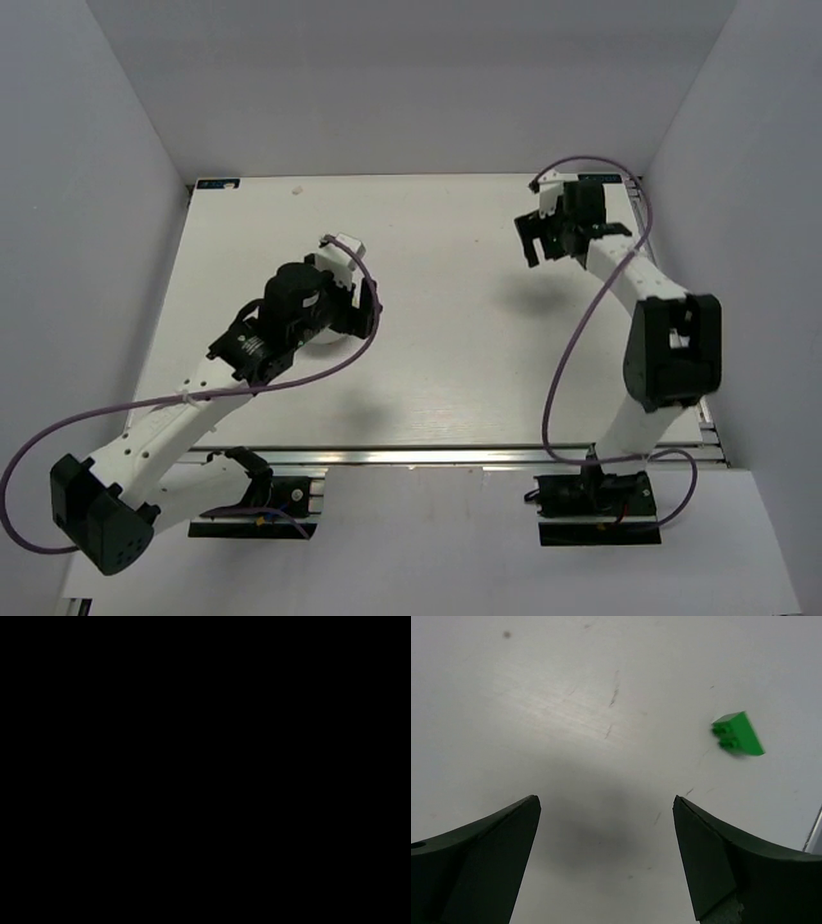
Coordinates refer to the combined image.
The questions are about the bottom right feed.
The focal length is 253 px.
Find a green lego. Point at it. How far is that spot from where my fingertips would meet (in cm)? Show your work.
Where the fingertips would meet: pixel (605, 801), depth ≈ 14.9 cm
Green lego: pixel (738, 734), depth ≈ 24.1 cm
Forward = object depth − fingertip depth = 24.1 − 14.9 = 9.2 cm
Right of the fingertips ≈ 12.3 cm
Down from the fingertips ≈ -5.5 cm
Distance = √(forward² + right² + down²) = √(9.2² + 12.3² + (-5.5)²) = 16.3 cm
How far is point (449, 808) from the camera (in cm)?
23.5
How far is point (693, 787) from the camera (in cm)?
26.9
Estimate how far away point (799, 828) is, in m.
0.29
